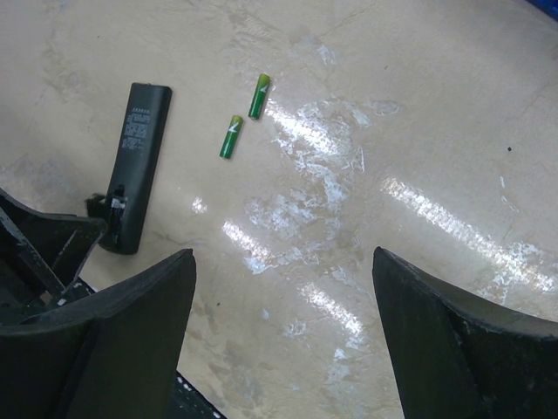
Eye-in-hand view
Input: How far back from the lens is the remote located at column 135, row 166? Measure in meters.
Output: ~0.357 meters
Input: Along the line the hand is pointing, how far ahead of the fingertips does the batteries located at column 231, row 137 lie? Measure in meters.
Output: ~0.192 meters
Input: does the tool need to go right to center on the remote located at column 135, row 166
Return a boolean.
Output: false
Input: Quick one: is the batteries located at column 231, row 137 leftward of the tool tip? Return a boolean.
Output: true
